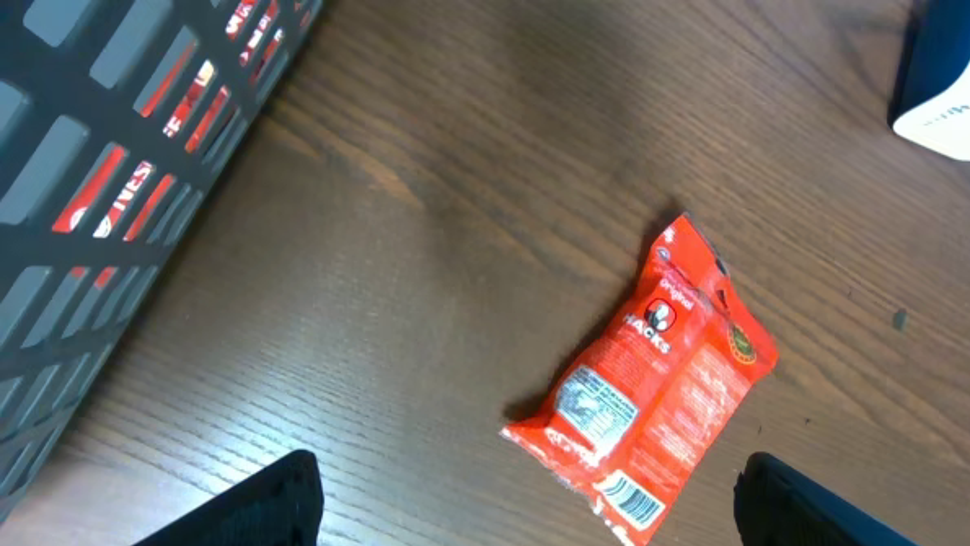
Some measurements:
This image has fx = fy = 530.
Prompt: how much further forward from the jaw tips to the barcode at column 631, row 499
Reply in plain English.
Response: I'd say 145 mm.

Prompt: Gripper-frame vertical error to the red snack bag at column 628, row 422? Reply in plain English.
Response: Shift 118 mm down.

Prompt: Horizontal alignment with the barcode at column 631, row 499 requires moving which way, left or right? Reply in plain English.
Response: Going by the photo, right.

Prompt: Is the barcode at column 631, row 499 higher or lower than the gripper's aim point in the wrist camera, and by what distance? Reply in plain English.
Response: 162 mm down in the wrist view.

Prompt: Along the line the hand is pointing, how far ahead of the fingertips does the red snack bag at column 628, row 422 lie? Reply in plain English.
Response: Still 158 mm.

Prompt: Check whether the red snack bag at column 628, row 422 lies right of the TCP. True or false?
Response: True

